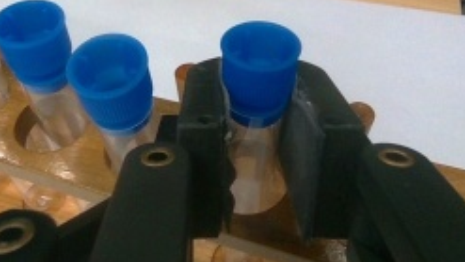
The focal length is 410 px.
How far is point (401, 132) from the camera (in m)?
0.21
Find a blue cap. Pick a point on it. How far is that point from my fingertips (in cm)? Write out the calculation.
Where the fingertips would meet: pixel (244, 97), depth ≈ 11.2 cm
Blue cap: pixel (260, 46), depth ≈ 8.3 cm
Ahead = object depth - fingertip depth = 8.3 - 11.2 = -2.9 cm
Right of the fingertips ≈ 0.1 cm
Down from the fingertips ≈ -1.2 cm
Distance = √(ahead² + right² + down²) = √((-2.9)² + 0.1² + (-1.2)²) = 3.1 cm
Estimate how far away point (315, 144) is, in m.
0.07
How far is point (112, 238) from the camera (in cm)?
5.2
